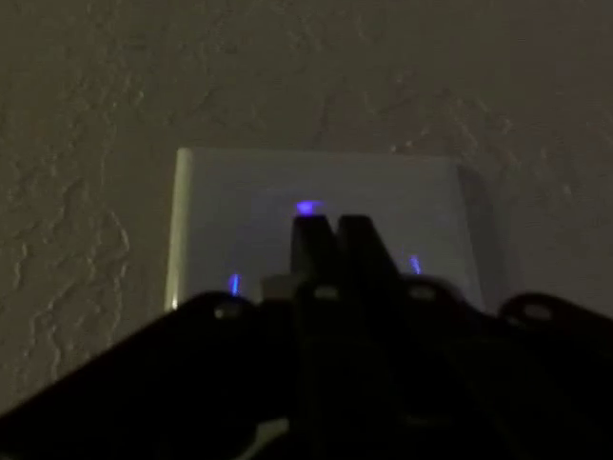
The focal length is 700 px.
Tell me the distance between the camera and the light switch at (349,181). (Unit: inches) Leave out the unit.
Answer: 7.9
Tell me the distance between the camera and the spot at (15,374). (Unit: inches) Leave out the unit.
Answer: 6.3
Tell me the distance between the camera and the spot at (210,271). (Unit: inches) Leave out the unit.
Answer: 7.1
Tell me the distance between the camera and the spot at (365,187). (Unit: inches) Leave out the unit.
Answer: 7.9
